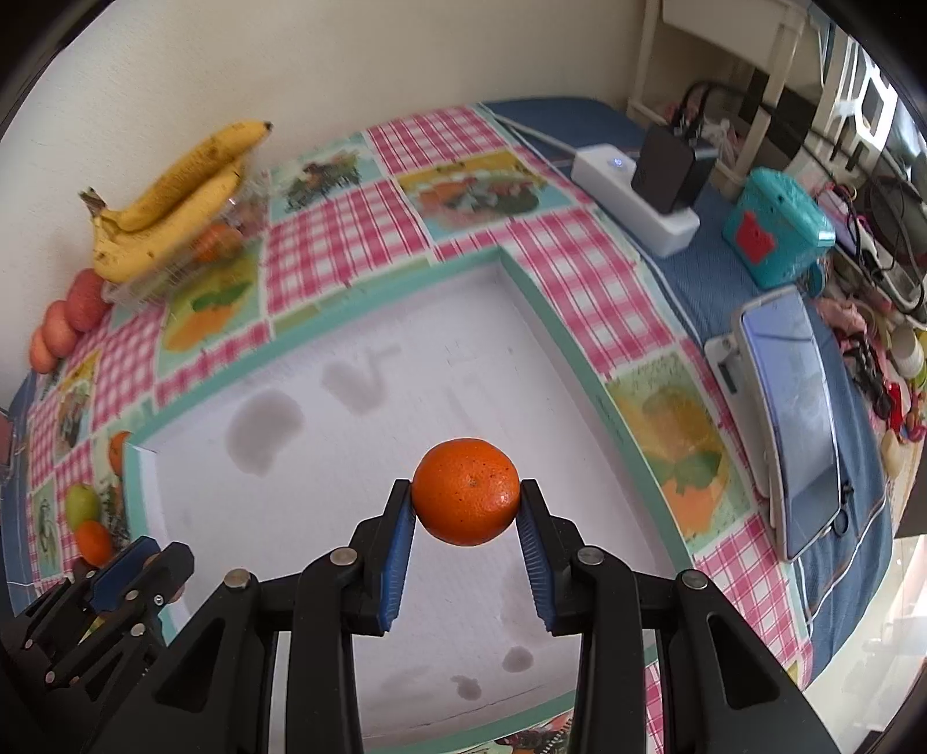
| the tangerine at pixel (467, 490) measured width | 1.3 inches |
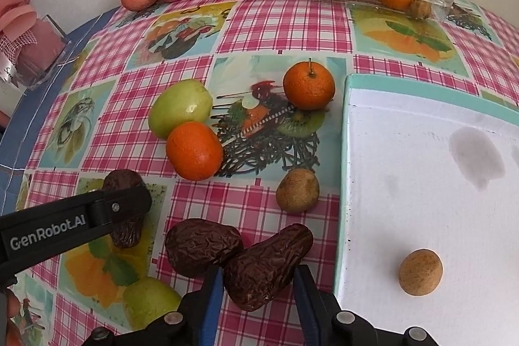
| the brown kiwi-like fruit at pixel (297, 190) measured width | 1.0 inches |
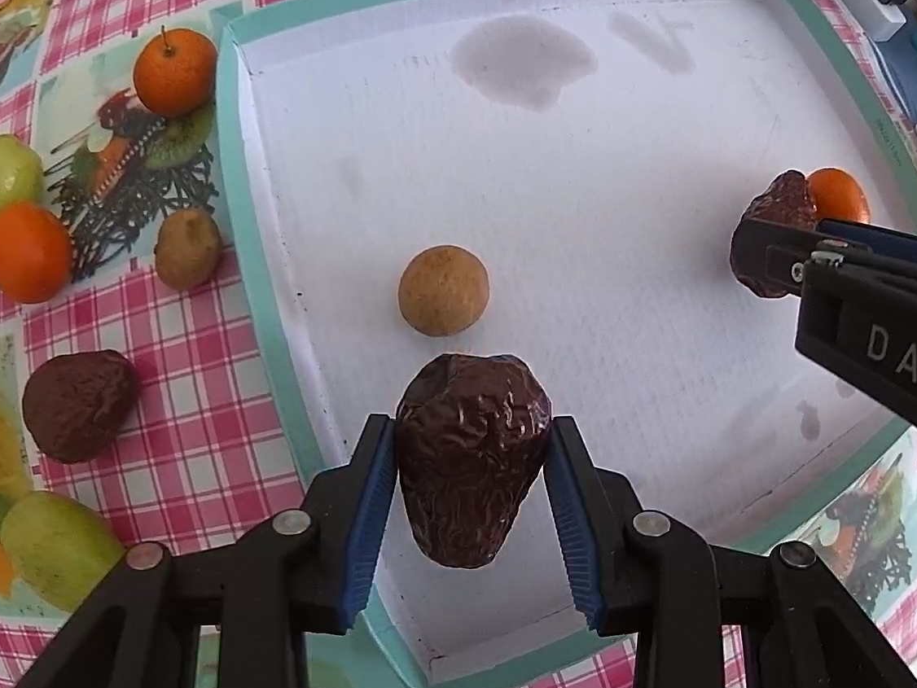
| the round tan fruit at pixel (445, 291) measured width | 1.0 inches |
